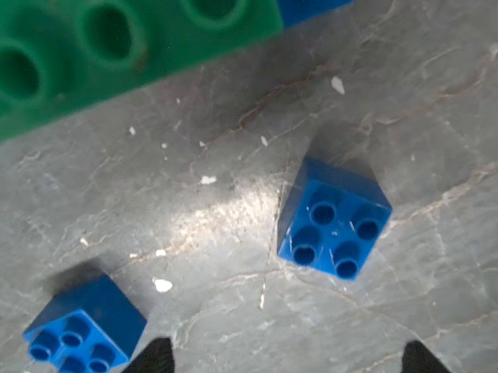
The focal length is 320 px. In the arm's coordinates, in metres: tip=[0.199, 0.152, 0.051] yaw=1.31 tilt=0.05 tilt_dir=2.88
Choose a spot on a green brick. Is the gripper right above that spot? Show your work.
Green brick: at (68, 4)
Going straight down, the gripper lands at: (294, 254)
Offset right in the picture ≈ -0.035 m
Offset up in the picture ≈ 0.087 m
Picture right, in the arm's axes = (cos(yaw), sin(yaw)) = (cos(1.31), sin(1.31)) = (0.258, 0.966)
Picture up, in the arm's axes = (-sin(yaw), cos(yaw)) = (-0.966, 0.258)
Move = offset right · picture right + offset up · picture up = -0.035 · (0.258, 0.966) + 0.087 · (-0.966, 0.258) = (-0.093, -0.011) m
Target = tip + move = (0.199, 0.152) + (-0.093, -0.011) = (0.106, 0.141) m
Distance to move = √((-0.093)² + (-0.011)²) = 0.094 m
Lined up (within 0.02 m)? 0.094 ≥ 0.02, so no
